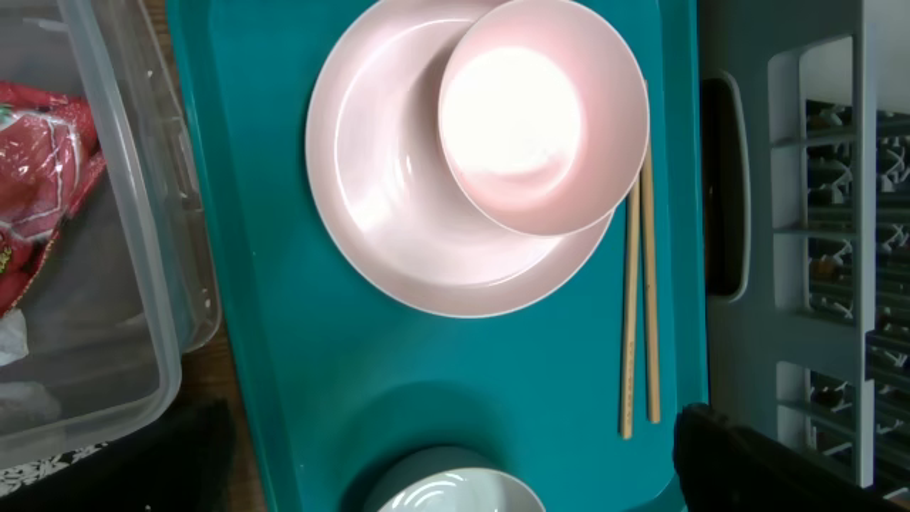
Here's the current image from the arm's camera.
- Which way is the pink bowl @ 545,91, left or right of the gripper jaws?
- The answer is right.
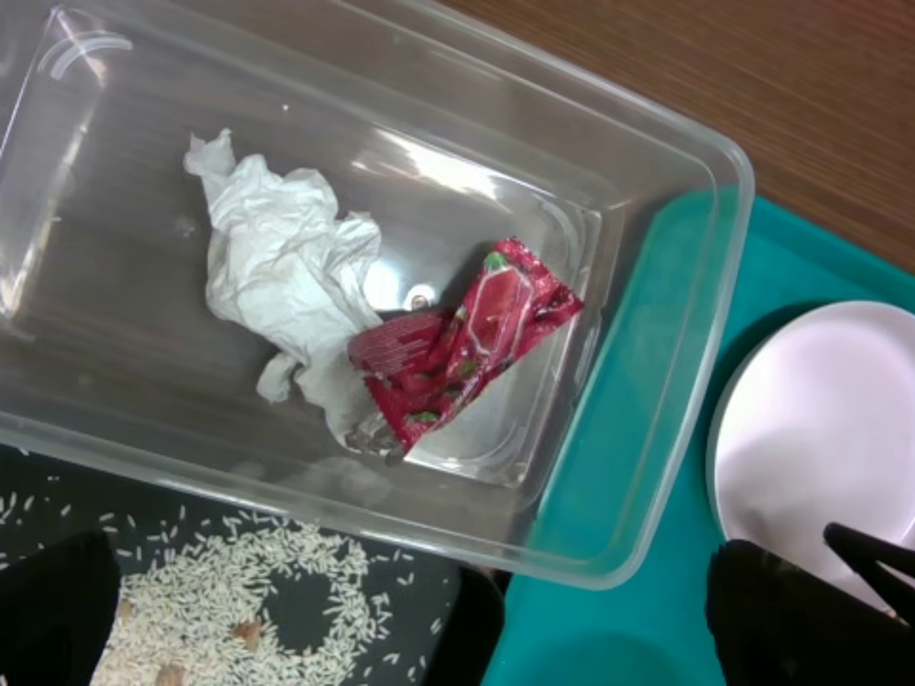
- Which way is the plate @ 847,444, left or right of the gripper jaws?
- The answer is right.
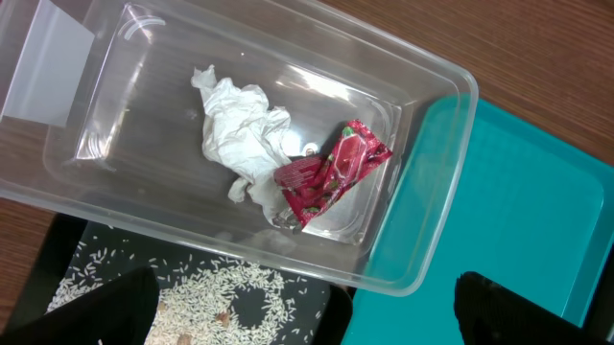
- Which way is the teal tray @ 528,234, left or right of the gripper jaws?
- The answer is right.
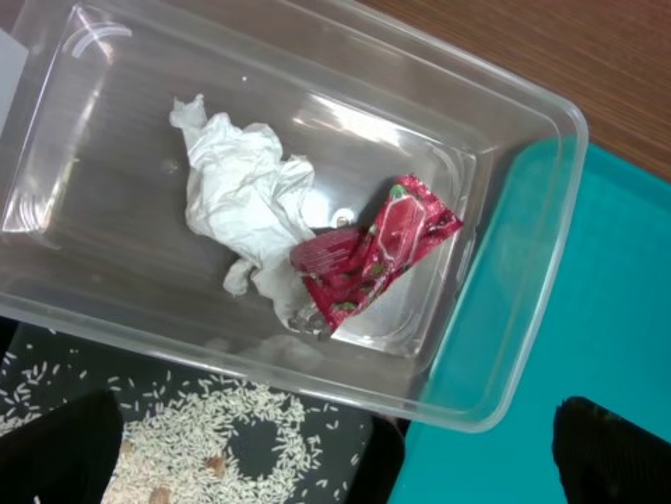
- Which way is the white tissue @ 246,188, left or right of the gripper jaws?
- The answer is left.
